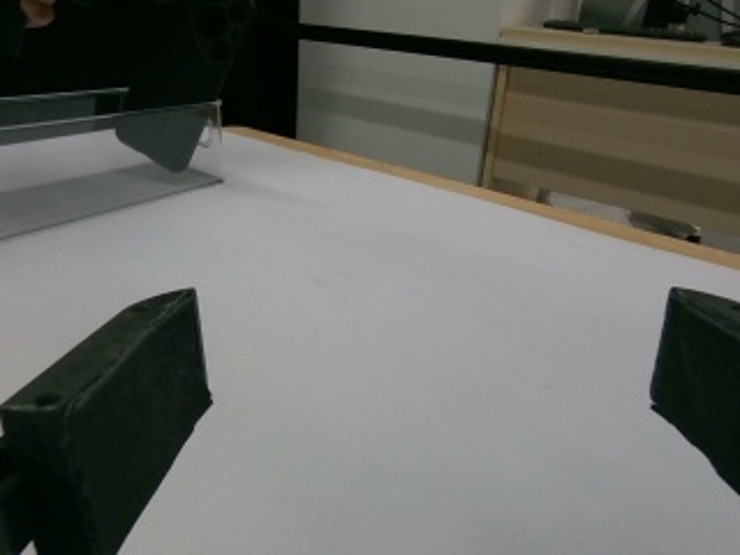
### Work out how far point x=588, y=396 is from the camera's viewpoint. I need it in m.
0.236

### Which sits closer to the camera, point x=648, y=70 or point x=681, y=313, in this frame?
point x=681, y=313

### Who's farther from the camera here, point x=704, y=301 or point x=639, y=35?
point x=639, y=35

